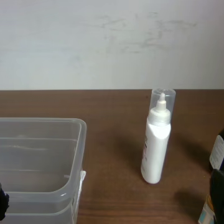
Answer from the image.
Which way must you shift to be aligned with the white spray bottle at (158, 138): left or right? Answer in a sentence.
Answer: The white spray bottle at (158, 138) lies to the gripper's right.
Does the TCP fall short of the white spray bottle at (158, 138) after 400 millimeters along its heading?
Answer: No.
